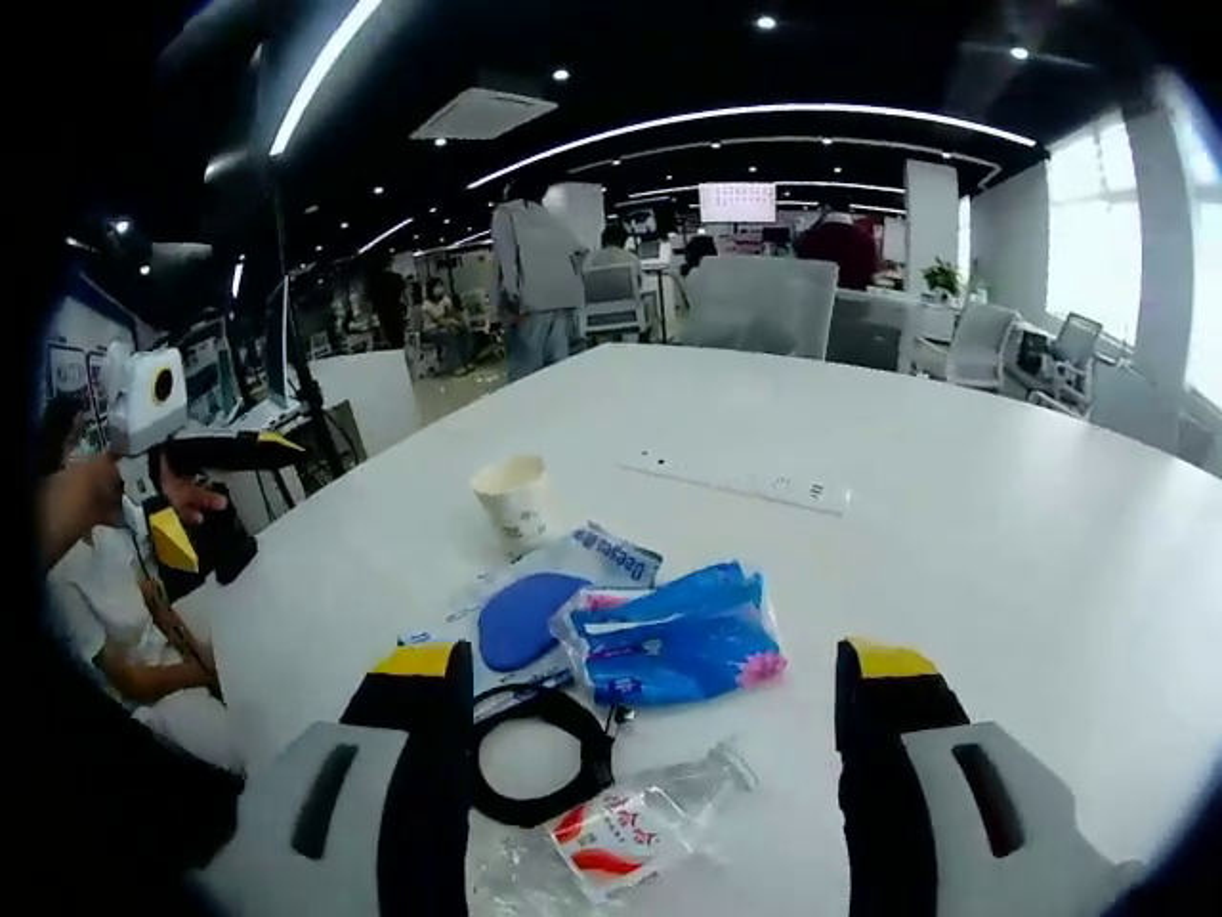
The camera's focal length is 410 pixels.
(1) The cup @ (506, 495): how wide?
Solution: 0.063 m
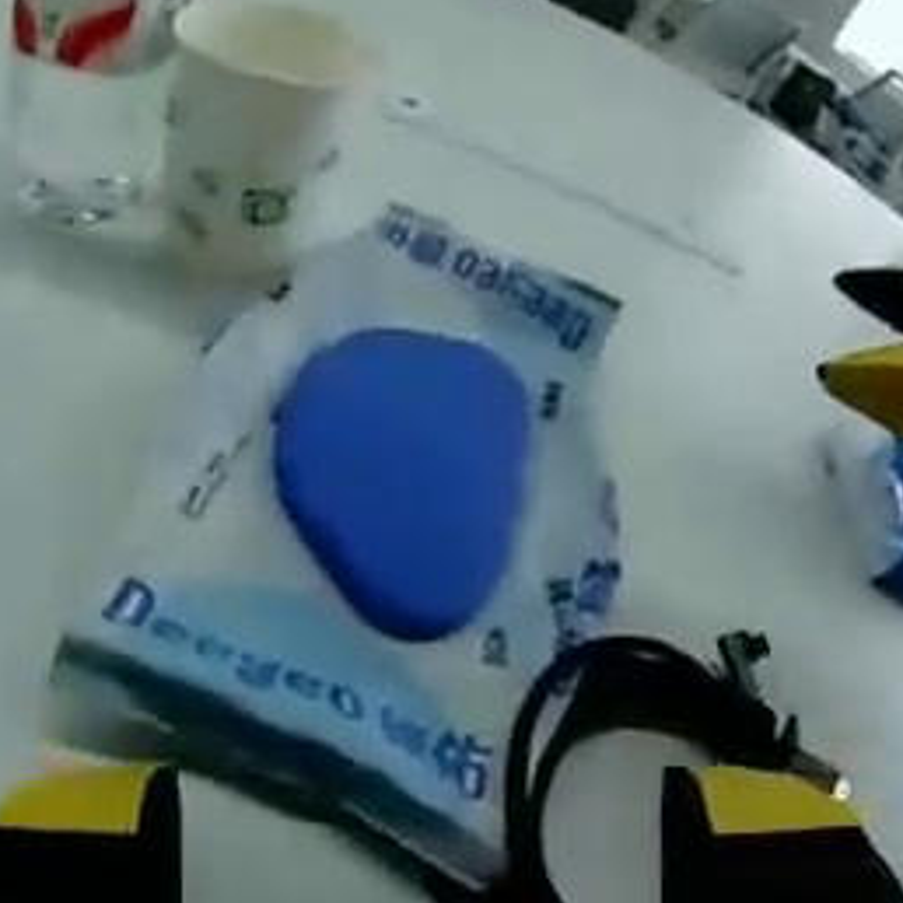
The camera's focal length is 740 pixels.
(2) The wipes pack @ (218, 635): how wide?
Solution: 0.132 m
